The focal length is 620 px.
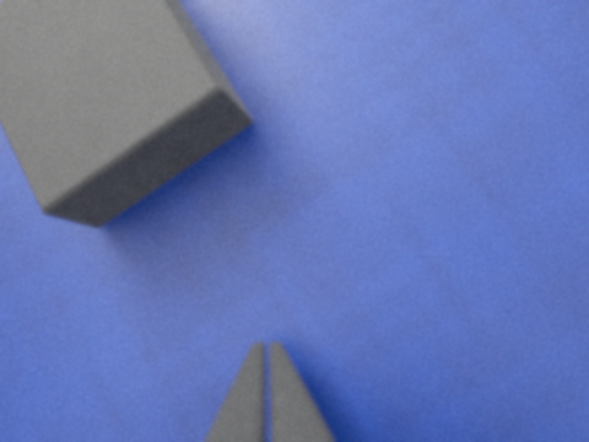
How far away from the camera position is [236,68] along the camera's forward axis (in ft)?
0.373

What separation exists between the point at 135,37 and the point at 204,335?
51 millimetres

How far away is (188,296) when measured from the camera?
109 millimetres

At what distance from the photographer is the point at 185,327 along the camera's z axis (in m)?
0.108

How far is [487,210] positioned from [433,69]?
0.026 metres

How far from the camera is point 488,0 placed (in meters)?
0.105

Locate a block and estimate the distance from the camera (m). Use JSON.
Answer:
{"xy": [101, 98], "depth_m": 0.098}

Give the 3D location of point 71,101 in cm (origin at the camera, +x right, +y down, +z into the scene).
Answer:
(-3.7, -2.0, 9.9)

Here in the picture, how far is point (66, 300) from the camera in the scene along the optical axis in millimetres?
115

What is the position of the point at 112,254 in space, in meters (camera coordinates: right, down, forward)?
(-0.034, 0.006, 0.114)

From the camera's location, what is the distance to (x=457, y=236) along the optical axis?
0.100 meters

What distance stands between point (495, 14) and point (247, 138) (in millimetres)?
47

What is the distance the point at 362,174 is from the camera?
0.346 ft

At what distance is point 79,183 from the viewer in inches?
3.82
